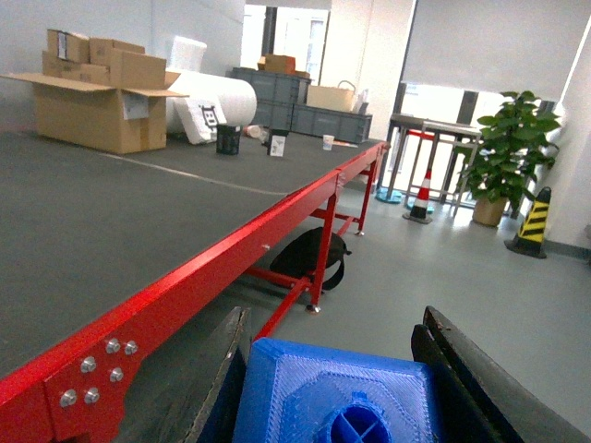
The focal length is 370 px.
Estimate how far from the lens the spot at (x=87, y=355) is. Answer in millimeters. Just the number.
454
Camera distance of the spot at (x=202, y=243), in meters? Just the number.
0.810
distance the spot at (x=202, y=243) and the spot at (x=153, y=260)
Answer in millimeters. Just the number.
127
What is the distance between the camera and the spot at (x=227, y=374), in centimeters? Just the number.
7.3
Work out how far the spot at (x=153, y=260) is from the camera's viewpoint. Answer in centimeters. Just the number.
70.6
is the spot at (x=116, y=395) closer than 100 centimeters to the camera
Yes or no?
Yes
